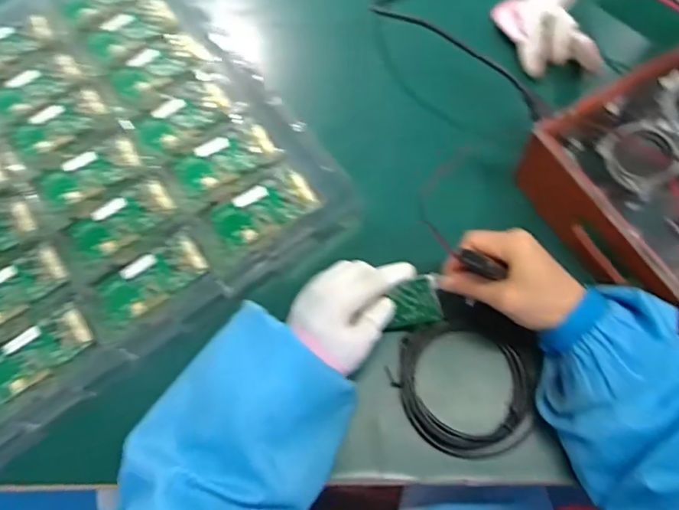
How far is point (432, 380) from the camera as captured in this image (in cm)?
46.2

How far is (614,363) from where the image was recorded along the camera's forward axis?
1.257 ft

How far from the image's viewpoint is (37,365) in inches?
18.90

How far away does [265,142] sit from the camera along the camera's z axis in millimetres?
539

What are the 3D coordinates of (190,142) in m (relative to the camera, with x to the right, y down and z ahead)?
(-0.151, -0.114, 0.547)

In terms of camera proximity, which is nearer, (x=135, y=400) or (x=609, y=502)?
(x=609, y=502)

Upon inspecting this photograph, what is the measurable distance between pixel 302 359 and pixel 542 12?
1.436 ft

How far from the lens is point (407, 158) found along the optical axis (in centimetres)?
64.0

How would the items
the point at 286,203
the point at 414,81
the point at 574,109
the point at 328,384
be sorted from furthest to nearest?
the point at 414,81
the point at 286,203
the point at 574,109
the point at 328,384

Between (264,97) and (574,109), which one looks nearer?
(574,109)

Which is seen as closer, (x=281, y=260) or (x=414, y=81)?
(x=281, y=260)

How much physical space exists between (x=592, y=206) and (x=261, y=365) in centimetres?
29.6

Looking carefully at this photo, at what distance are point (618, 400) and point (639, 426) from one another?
21 mm

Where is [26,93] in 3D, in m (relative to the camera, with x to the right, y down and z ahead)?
(-0.338, -0.174, 0.585)

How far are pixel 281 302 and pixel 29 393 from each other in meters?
0.232

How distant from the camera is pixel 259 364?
0.401m

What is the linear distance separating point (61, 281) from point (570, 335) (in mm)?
443

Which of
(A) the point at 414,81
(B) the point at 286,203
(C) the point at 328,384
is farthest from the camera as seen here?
(A) the point at 414,81

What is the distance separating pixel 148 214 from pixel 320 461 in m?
0.279

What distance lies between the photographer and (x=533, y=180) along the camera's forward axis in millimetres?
516

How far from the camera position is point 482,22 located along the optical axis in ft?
1.943

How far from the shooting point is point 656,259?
0.412 meters

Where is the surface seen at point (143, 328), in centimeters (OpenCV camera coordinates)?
(-17.9, 6.7, 49.4)
